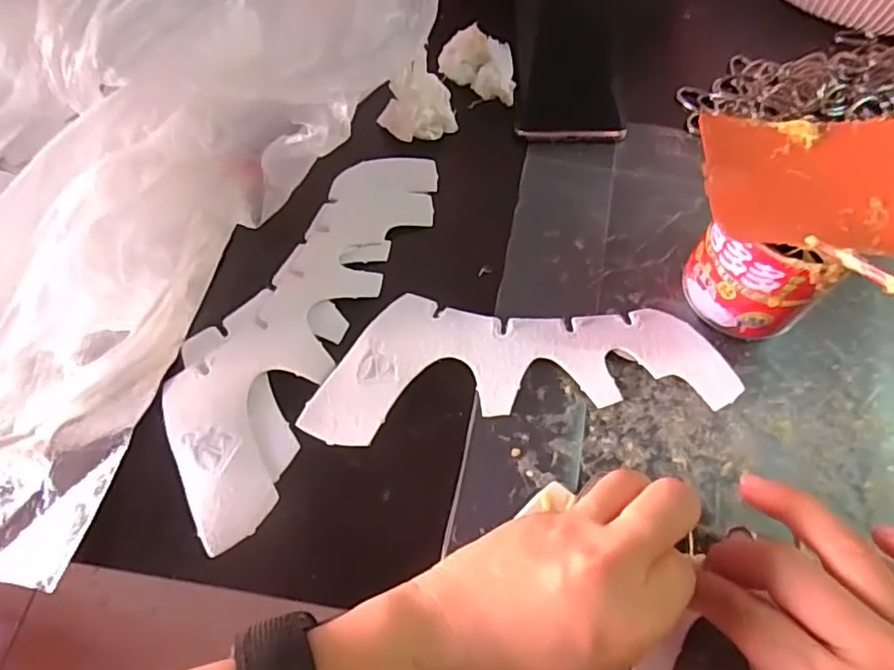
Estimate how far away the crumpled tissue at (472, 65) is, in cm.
39.7
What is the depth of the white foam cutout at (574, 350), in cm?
30.7
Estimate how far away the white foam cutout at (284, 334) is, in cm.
32.3
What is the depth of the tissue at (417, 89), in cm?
37.2
